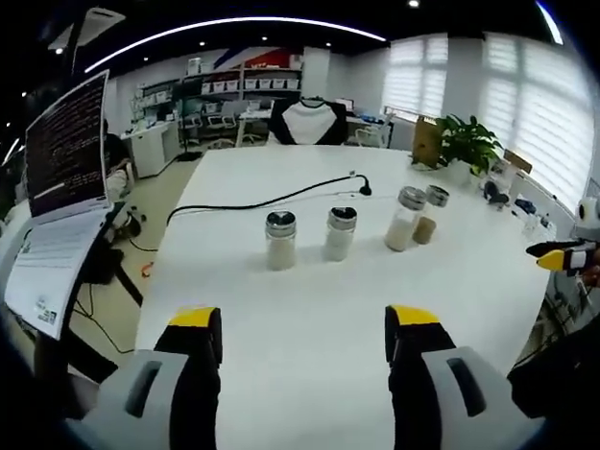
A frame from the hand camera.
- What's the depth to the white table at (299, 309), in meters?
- approximately 0.266 meters
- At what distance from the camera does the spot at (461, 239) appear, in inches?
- approximately 16.2 inches
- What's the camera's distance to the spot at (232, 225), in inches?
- approximately 16.4 inches
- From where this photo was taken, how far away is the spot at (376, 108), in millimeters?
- approximately 3653 millimeters
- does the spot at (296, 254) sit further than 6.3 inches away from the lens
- yes
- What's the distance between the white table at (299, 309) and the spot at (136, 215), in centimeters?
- approximately 219.6 centimeters
